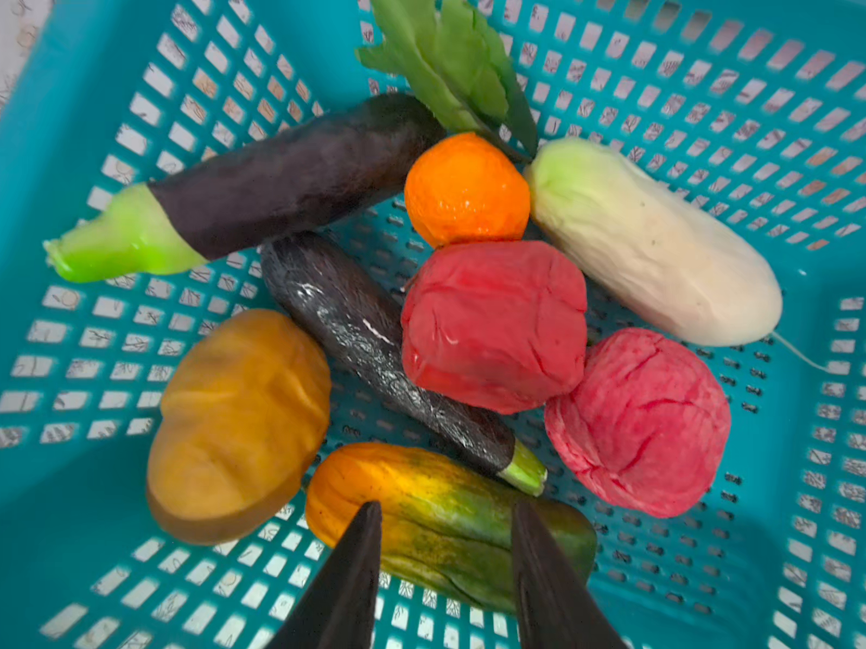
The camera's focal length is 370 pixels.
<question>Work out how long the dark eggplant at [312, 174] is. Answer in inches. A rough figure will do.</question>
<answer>6 inches.</answer>
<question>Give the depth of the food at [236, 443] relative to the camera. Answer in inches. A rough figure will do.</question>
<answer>5 inches.</answer>
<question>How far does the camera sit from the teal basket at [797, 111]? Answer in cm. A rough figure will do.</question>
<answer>14 centimeters.</answer>
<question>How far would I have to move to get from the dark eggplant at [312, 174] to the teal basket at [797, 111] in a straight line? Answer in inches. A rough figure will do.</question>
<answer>8 inches.</answer>
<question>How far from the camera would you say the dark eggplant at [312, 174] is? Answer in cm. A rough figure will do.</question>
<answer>15 centimeters.</answer>
